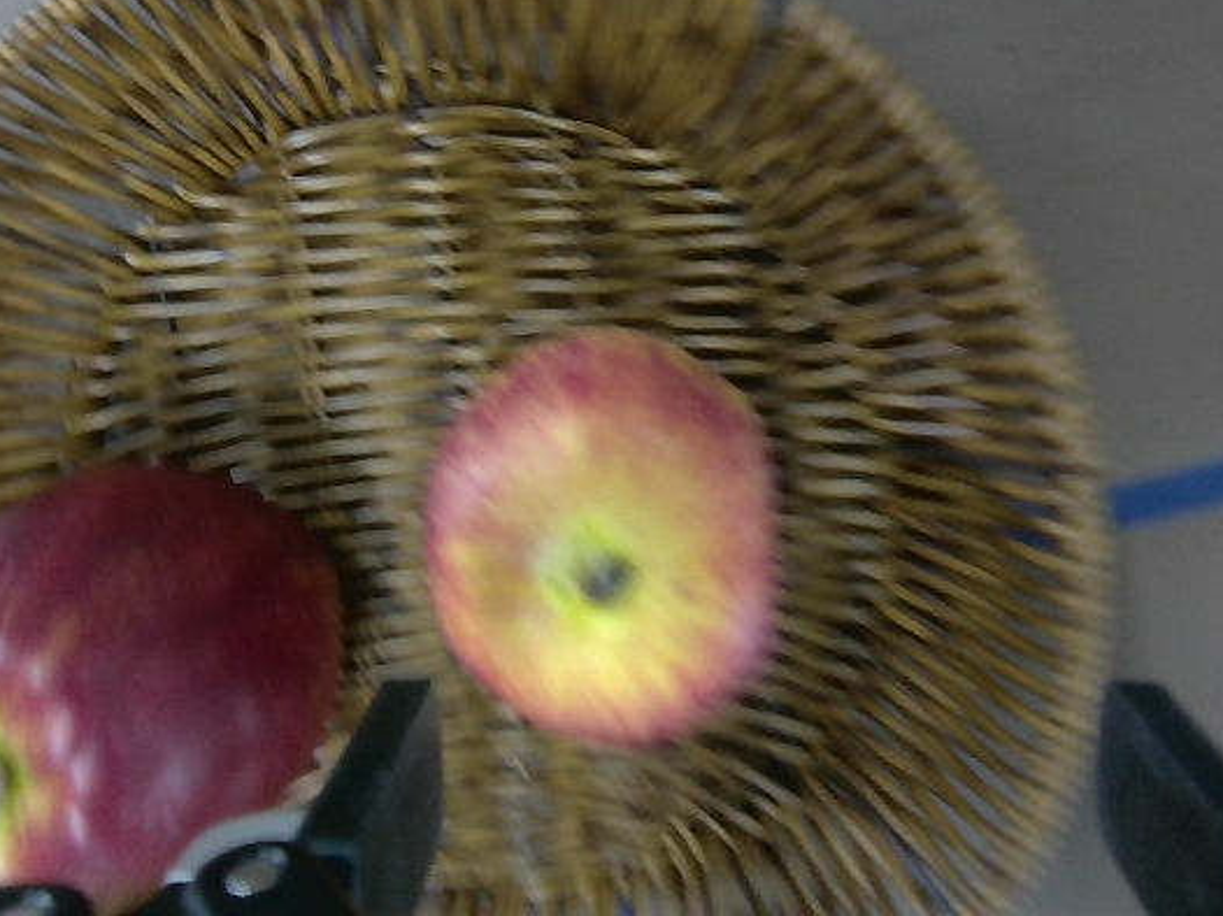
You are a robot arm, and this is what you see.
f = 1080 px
Determine whether the apple at (x=601, y=514) is wider than 1 inch. Answer in JSON.
Answer:
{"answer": true}
Let me know the depth of the apple at (x=601, y=514). Report lengths in inches. Answer in JSON.
Answer:
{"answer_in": 6.5}
